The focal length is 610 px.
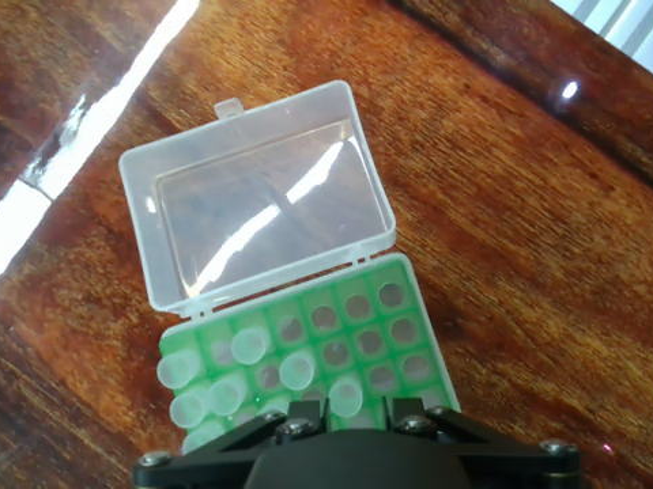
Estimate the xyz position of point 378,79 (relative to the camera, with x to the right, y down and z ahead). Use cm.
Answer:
(3.6, -11.3, 41.9)

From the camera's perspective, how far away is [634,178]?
1.319ft

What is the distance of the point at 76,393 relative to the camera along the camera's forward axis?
0.440m

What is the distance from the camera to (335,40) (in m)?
0.422

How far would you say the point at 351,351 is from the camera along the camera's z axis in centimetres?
28.5

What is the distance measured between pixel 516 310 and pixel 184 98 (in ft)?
0.886

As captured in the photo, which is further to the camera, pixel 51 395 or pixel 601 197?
pixel 51 395

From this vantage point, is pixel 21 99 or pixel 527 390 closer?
pixel 527 390

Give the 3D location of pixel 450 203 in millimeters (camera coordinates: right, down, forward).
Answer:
(85, -28, 414)

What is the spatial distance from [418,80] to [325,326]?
0.685ft

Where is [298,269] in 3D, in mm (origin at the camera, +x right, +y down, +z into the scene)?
(-14, 12, 304)

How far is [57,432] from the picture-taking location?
44.2cm

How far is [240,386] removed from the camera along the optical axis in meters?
0.281

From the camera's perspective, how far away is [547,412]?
40.8cm

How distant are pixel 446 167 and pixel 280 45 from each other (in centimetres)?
14.2

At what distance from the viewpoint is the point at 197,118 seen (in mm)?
431

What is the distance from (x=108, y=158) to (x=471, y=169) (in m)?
0.251

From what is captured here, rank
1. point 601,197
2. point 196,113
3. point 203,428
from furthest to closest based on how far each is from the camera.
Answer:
1. point 196,113
2. point 601,197
3. point 203,428

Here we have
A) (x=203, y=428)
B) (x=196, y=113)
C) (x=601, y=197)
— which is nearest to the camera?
(x=203, y=428)

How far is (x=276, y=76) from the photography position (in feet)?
1.397

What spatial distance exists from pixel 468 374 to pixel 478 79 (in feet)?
0.659

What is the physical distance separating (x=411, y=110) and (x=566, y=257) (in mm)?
145

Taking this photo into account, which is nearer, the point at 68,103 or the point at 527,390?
the point at 527,390
